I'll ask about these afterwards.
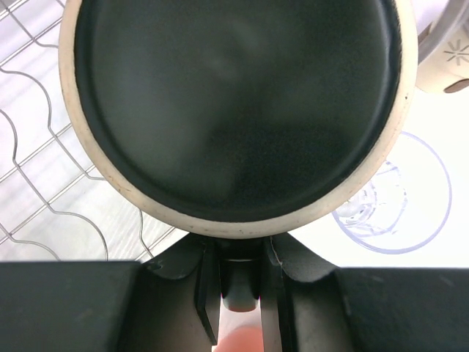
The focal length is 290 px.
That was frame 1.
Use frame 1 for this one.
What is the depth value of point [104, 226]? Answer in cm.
23.1 cm
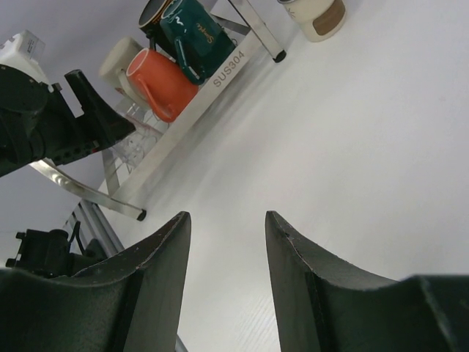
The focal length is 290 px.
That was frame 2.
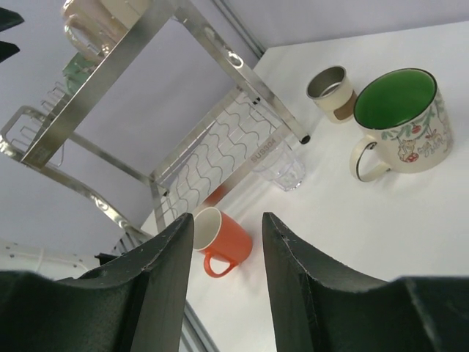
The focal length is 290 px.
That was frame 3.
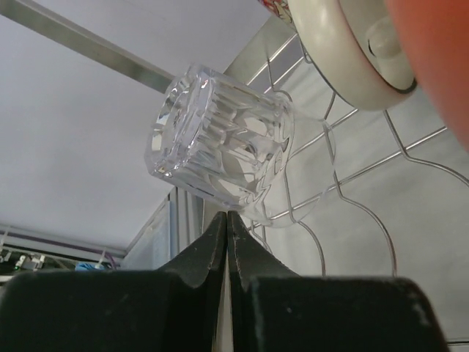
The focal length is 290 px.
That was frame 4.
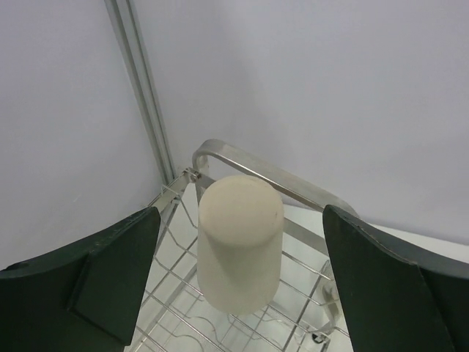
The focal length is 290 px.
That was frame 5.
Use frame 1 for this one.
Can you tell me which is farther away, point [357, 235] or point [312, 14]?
Point [357, 235]
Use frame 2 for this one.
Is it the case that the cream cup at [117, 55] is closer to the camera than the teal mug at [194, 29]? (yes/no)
No
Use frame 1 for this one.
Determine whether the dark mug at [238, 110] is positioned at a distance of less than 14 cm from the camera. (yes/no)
Yes
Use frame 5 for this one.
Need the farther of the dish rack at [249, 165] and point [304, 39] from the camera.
Point [304, 39]
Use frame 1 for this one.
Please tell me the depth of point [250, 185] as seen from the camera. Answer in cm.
8.3 cm
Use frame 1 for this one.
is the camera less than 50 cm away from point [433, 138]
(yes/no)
Yes
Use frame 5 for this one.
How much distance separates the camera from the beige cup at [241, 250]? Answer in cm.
20.0 cm
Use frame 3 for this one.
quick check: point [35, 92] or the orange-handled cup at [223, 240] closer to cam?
The orange-handled cup at [223, 240]
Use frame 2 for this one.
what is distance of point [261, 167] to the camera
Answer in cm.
40.1 cm
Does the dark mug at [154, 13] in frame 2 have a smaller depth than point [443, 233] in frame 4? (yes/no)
No
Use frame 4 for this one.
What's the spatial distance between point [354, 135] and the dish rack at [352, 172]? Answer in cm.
3.1 cm
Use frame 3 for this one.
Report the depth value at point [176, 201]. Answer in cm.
71.6 cm
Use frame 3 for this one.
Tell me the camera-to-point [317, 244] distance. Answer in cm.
45.7 cm
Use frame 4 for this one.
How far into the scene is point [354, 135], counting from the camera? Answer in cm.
22.0 cm
